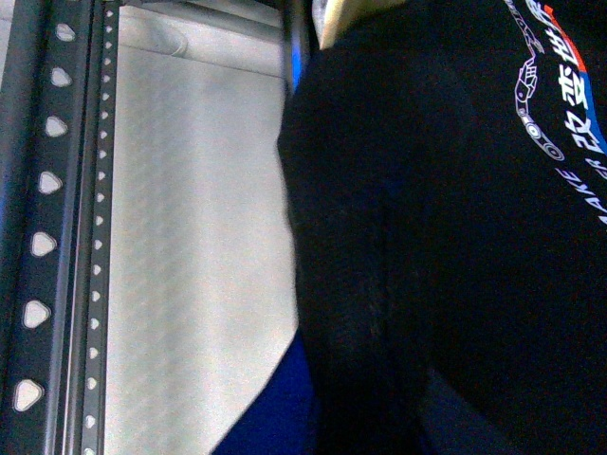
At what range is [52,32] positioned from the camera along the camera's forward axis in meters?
0.339

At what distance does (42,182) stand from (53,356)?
5.30 inches

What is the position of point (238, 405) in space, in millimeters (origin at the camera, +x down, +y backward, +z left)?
(29, -62, 11)

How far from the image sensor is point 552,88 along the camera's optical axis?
258 mm

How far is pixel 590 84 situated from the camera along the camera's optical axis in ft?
0.855

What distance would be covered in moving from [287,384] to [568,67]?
1.002 feet

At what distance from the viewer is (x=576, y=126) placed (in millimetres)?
255

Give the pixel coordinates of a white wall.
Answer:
[191, 238]

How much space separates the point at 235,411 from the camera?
0.061 m

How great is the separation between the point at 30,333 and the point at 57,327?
1.7 centimetres

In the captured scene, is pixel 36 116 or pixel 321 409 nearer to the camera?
pixel 321 409

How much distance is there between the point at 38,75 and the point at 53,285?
0.589 ft

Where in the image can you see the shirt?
[455, 238]

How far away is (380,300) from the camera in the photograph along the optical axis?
0.066 metres

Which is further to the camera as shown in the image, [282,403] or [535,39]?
[535,39]

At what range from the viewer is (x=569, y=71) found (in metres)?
0.261

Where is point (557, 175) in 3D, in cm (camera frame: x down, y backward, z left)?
(-3.7, -24.2, -16.4)

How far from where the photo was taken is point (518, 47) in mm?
259
